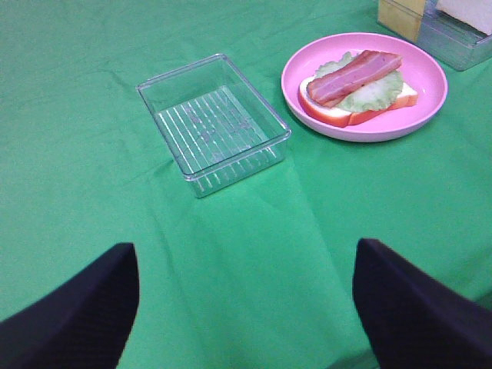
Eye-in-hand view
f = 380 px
Along the gripper's pointing direction, how far is the fingertip plane from the lettuce at pixel x=378, y=94? [centimetres] No need to be exact. Just the number.
39
I need to center on the lettuce at pixel x=378, y=94. Shift left or right?
right
Moving forward 77 cm along where it's aimed, does the hand stay short of the bread slice at pixel x=337, y=117? Reply YES or NO.
NO.
